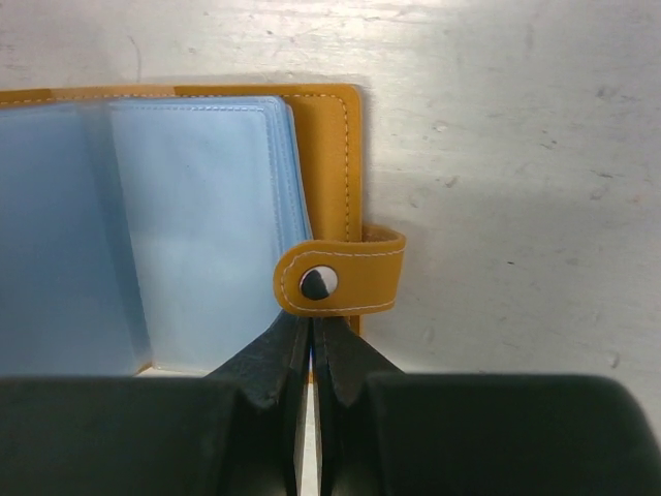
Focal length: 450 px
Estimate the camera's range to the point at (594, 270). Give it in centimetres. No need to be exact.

12 centimetres.

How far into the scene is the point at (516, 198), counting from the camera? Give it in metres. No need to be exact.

0.12 metres.

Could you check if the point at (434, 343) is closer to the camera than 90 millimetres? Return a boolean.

False

